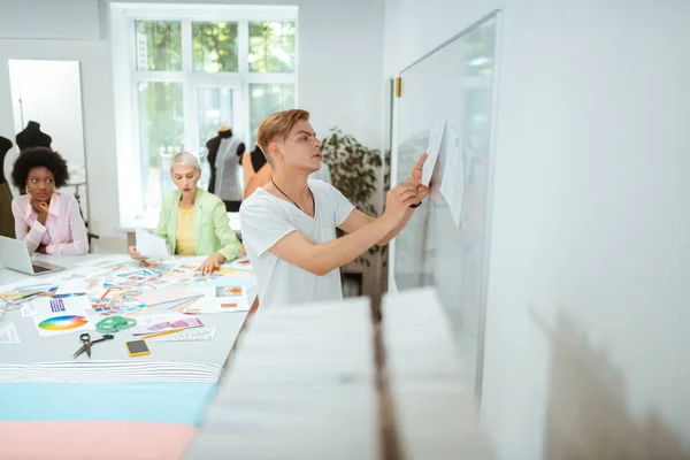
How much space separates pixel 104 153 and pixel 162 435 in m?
4.30

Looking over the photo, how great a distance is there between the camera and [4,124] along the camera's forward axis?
4883mm

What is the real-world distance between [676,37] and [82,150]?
5138 millimetres

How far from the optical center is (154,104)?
515 cm

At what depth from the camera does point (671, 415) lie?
613mm

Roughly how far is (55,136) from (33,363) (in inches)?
154

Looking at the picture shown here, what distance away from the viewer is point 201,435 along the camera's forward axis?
29 centimetres

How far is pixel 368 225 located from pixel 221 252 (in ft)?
5.87

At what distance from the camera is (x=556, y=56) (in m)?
0.97

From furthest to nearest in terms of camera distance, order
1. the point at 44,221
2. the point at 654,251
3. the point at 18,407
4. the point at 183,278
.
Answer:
the point at 44,221 > the point at 183,278 > the point at 18,407 > the point at 654,251

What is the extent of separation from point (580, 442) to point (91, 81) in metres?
5.06

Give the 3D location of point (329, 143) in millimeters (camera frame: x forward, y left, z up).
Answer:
(4570, 135, 755)

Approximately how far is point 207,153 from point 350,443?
5.01m

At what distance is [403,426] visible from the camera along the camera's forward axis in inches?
11.7

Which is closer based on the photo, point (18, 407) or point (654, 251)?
point (654, 251)

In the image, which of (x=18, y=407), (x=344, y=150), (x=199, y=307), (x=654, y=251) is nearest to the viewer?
(x=654, y=251)

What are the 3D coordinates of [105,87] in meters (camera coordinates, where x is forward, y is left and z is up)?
(4.79, 2.19, 1.30)

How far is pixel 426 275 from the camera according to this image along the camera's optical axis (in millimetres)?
2039

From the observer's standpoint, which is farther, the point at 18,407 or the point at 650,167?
the point at 18,407

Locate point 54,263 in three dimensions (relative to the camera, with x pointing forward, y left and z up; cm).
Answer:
(294, 163, -19)

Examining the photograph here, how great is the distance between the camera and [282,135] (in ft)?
5.30

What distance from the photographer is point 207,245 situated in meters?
3.31

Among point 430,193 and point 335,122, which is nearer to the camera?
point 430,193
